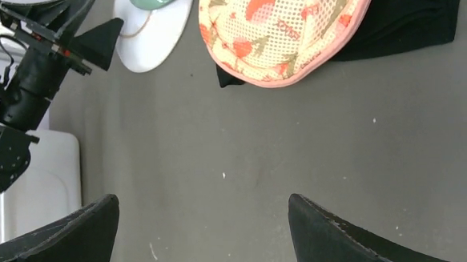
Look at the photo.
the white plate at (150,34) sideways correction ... left 8.0 cm
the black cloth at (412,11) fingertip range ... 19.0 cm
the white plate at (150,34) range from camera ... 44.5 cm
